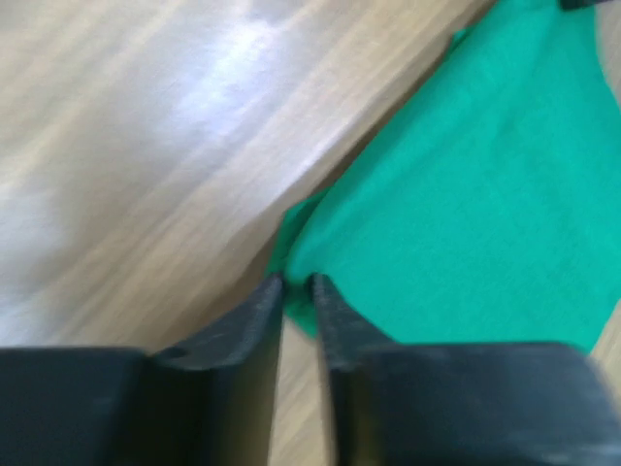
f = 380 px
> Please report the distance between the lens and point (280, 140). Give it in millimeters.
157 mm
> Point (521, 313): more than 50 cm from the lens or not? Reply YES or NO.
NO
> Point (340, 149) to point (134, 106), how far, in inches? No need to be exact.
3 in
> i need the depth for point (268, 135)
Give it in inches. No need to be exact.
6 in
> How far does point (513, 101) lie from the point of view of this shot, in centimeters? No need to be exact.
19 cm
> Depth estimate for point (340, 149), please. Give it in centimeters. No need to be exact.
17 cm
